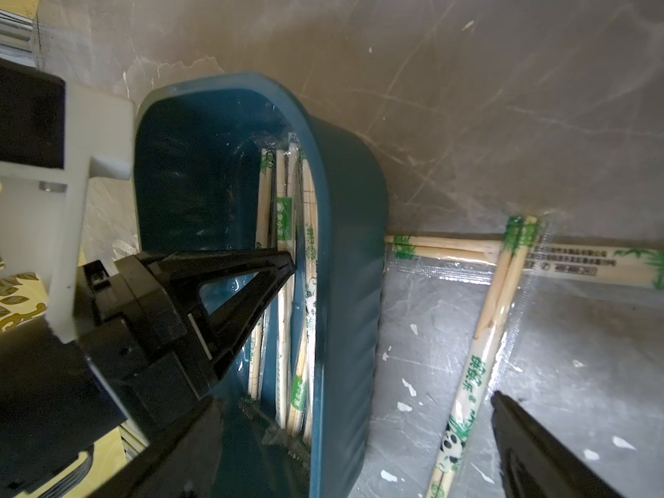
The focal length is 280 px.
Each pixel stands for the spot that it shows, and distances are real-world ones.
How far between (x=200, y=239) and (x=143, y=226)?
0.04 m

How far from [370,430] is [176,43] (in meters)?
0.33

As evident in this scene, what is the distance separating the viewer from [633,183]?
0.09 meters

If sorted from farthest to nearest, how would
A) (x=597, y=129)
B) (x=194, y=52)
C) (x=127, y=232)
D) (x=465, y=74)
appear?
(x=127, y=232) > (x=194, y=52) > (x=465, y=74) > (x=597, y=129)

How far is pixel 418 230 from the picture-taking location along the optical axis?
5.54 inches

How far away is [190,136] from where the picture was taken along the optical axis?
17.2cm

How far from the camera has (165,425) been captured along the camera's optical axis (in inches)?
4.78

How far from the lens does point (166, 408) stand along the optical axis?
0.395ft

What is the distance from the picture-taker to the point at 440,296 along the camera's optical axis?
5.49 inches

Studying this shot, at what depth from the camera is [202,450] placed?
8.8 cm

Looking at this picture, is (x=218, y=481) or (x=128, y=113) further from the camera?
(x=218, y=481)

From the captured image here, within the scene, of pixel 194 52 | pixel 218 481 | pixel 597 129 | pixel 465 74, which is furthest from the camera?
pixel 194 52

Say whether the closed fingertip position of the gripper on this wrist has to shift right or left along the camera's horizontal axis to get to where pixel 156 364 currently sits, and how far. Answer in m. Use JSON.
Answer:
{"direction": "left", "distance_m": 0.075}

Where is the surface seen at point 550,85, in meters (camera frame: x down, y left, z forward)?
(-0.057, -0.082, 0.101)

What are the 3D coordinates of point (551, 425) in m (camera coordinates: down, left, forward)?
(0.072, -0.097, 0.118)

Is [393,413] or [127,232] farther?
[127,232]

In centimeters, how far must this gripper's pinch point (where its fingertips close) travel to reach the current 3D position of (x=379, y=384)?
8.6

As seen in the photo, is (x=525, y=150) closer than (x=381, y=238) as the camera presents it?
Yes

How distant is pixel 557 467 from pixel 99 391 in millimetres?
153

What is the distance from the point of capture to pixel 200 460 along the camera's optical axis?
88 millimetres

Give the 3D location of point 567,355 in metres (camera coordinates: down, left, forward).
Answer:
(0.041, -0.098, 0.111)

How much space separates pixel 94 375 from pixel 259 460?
15.0 centimetres

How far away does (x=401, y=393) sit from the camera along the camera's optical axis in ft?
0.54

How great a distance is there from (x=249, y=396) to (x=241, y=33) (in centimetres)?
26.6

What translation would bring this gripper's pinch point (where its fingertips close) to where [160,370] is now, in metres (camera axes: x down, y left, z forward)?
(-0.005, 0.074, 0.021)

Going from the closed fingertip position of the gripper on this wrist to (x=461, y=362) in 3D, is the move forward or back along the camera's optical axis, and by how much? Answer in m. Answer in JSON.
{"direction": "forward", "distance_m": 0.043}
